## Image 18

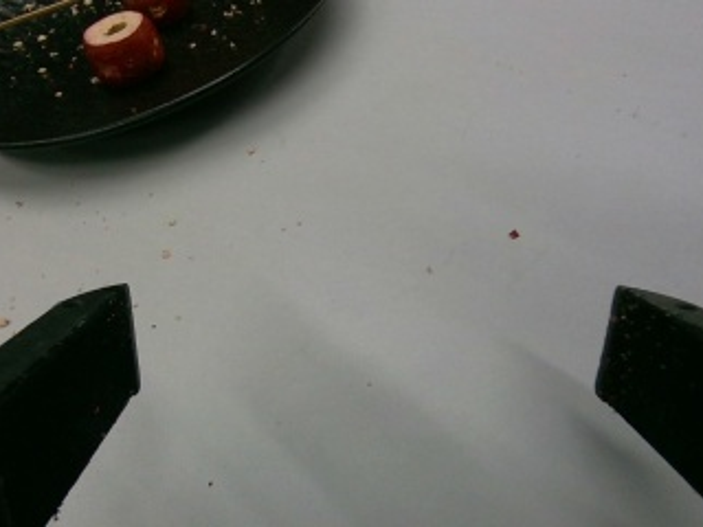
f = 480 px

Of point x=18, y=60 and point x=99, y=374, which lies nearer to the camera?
Point x=99, y=374.
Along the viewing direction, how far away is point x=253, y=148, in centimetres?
17.6 cm.
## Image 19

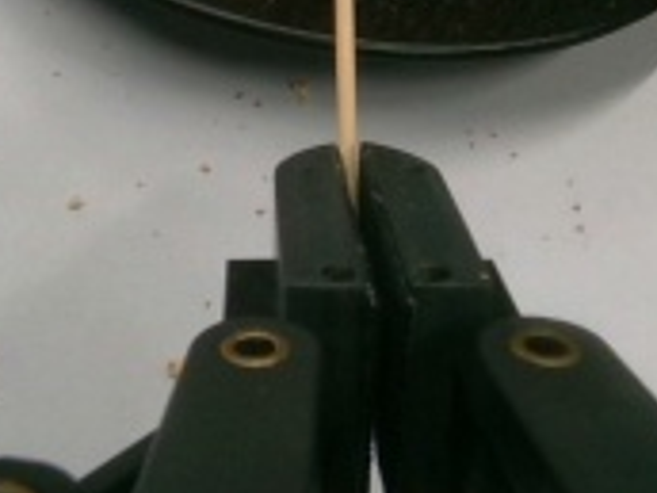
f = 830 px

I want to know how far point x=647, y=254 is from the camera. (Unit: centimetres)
17.7 cm.
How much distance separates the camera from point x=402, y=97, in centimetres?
18.9 cm.
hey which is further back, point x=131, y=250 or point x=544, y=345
Point x=131, y=250.
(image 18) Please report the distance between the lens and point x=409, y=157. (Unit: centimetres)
16.2 cm.
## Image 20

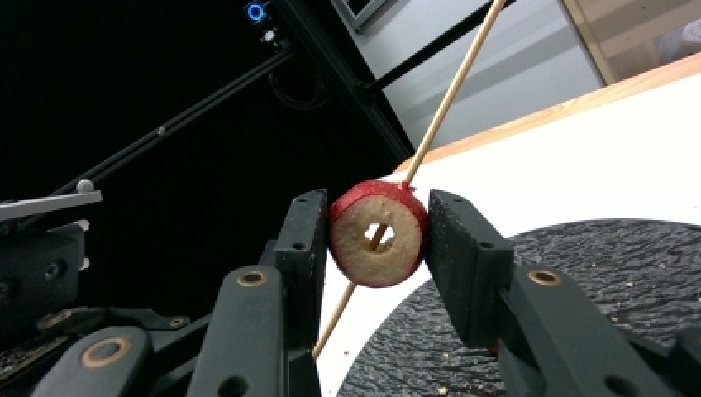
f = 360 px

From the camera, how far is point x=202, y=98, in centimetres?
121.5 cm.
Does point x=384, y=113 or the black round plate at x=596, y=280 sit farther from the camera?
Point x=384, y=113.
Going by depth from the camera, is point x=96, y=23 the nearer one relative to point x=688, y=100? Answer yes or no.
No.
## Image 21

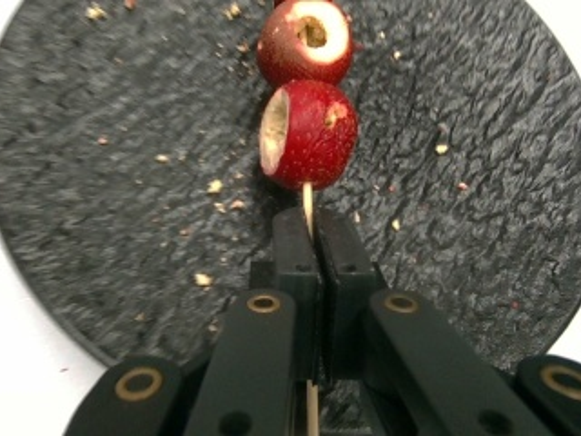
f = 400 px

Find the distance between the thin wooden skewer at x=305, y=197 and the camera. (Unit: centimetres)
10.0 cm.
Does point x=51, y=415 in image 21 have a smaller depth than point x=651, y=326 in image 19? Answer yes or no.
Yes.
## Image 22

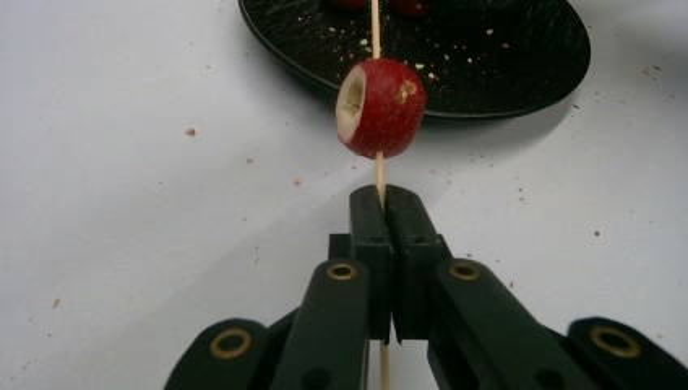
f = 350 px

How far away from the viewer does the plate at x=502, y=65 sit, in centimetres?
20.0 cm.
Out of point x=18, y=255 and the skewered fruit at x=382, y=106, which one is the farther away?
Point x=18, y=255.
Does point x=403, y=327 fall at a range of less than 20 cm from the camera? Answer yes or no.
Yes.
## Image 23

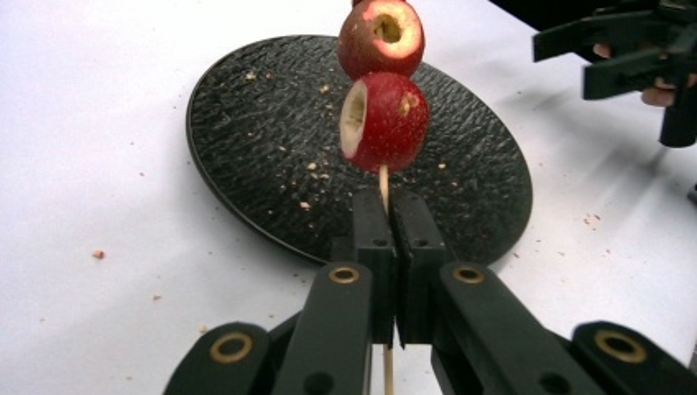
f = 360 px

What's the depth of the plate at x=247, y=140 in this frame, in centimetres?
19.5 cm.
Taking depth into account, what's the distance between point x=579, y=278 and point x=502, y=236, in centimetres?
6.6 cm.
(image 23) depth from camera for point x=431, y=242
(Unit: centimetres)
7.7 cm.
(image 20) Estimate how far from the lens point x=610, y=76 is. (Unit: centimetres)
119.2 cm.
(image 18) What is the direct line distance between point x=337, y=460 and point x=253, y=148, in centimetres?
11.5 cm.
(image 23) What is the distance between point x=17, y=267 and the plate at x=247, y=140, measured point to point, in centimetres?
11.1 cm.
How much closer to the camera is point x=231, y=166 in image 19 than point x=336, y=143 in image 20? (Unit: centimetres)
133.0 cm.
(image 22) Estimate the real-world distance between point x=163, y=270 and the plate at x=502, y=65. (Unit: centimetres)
20.0 cm.
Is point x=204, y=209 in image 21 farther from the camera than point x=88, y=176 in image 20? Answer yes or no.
No.
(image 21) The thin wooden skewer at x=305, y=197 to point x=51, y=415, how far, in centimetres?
9.4 cm.
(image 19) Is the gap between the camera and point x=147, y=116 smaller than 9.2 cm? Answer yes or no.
No.
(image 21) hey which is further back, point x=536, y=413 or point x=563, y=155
Point x=563, y=155.
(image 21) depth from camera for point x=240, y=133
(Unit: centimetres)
13.9 cm.
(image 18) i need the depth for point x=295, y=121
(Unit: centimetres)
18.1 cm.
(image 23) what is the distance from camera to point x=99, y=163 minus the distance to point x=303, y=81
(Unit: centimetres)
-6.7 cm.
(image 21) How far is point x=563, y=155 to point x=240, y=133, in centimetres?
11.7 cm.
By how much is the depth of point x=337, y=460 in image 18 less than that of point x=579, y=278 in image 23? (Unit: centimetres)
9.9 cm.
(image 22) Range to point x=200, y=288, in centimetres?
12.5 cm.
